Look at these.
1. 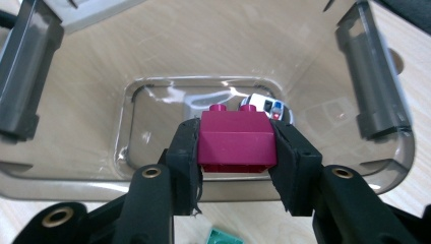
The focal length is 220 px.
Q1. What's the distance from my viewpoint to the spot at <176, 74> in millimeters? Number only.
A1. 277

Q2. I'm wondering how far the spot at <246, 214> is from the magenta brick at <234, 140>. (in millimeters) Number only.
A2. 162

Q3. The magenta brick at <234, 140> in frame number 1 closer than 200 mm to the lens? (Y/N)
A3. Y

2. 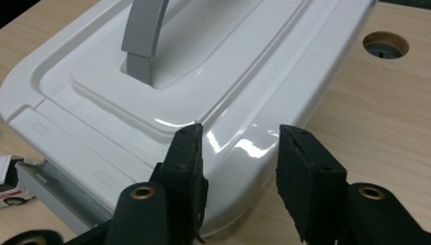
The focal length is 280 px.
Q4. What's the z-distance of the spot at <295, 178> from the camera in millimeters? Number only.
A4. 84

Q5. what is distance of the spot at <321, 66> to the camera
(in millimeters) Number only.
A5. 155

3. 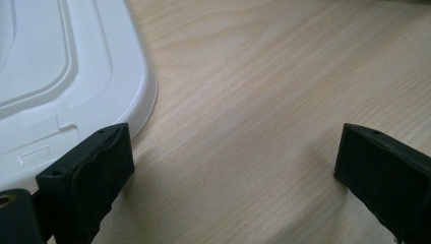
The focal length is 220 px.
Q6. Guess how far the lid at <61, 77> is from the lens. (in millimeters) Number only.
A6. 110

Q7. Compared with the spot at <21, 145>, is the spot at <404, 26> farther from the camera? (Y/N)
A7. Y

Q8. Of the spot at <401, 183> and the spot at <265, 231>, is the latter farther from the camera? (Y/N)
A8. Y

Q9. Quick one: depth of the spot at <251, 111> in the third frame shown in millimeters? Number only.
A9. 113

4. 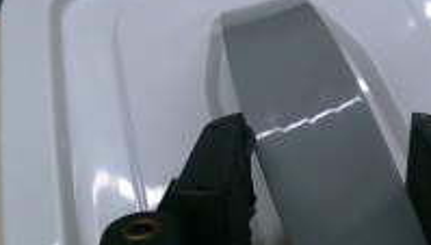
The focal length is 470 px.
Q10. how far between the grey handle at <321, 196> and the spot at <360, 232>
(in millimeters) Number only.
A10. 13

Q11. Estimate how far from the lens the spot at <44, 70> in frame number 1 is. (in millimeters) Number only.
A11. 154

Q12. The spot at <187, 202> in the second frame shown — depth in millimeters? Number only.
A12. 74

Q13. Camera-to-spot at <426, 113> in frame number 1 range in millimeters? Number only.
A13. 271

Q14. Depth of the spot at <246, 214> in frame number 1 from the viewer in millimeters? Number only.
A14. 225

